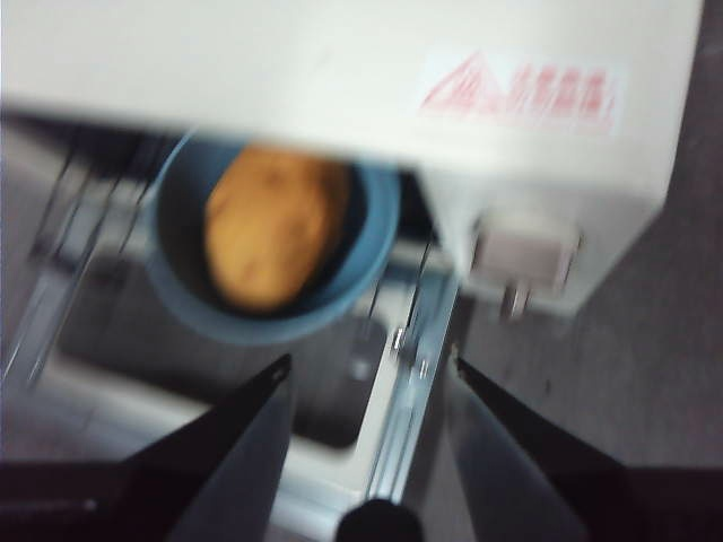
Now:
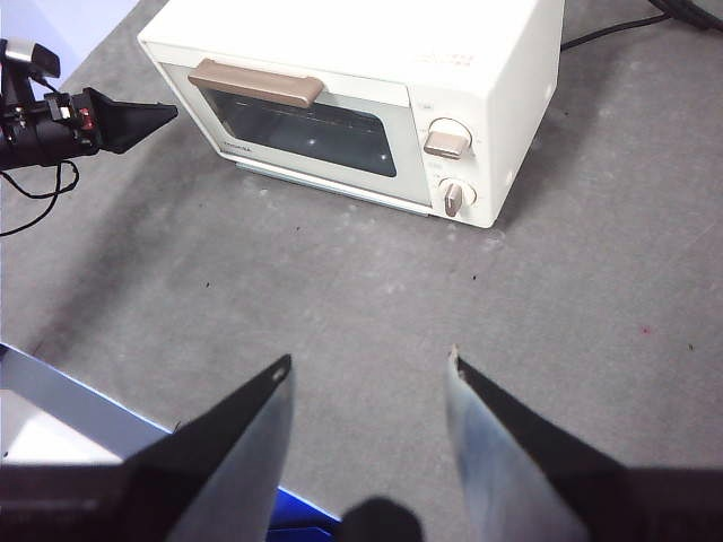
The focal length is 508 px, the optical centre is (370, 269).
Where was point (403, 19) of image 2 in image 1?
out of view
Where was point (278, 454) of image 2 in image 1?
on the gripper
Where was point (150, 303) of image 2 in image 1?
hidden
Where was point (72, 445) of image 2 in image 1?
out of view
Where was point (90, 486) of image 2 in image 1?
on the gripper
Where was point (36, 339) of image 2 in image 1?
out of view
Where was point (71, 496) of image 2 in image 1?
on the gripper
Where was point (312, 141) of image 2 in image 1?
hidden
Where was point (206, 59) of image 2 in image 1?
out of view
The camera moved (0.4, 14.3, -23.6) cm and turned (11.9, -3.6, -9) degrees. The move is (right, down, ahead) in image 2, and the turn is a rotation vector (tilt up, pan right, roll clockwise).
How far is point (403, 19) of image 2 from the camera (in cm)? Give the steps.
Match in image 1: out of view, so can't triangulate
Estimated depth ≈ 41.9 cm
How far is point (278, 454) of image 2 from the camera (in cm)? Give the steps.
Match in image 1: it moves with the camera, so can't triangulate
Estimated depth ≈ 11.3 cm
